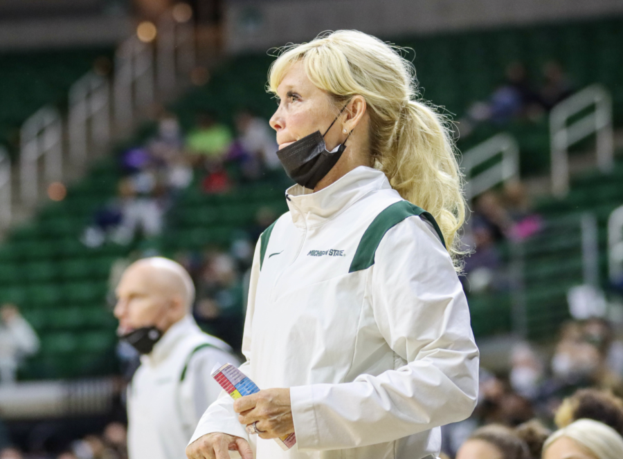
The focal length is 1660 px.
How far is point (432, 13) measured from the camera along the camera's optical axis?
29156 mm

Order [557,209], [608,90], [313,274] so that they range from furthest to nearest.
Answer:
[608,90], [557,209], [313,274]

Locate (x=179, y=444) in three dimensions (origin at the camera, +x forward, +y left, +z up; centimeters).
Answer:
(636, 51, -82)

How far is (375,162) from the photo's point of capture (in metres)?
4.01

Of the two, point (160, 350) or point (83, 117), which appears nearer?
point (160, 350)

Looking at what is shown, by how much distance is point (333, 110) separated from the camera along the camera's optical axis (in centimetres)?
375

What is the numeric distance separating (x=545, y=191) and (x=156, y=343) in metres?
13.4

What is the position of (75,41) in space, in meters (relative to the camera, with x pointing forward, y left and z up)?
(31.67, 4.51, 3.60)

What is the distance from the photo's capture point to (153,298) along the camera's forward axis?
7.06m

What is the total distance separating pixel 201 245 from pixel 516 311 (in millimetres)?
6146

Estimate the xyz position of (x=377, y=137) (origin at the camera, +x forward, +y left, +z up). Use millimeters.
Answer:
(3945, -157, 218)

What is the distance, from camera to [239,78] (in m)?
28.3

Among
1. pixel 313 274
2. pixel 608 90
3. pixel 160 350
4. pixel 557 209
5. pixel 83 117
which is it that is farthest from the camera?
pixel 83 117

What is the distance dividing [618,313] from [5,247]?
997 centimetres

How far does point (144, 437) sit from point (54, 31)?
1022 inches

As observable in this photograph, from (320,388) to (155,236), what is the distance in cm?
1723

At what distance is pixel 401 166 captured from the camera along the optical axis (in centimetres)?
396

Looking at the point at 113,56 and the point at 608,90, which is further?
the point at 113,56

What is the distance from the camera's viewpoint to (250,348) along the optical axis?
3.99 metres

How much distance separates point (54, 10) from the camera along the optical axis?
31922 millimetres

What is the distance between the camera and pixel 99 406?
53.4ft

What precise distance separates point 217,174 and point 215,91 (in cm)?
610

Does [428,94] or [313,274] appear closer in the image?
[313,274]
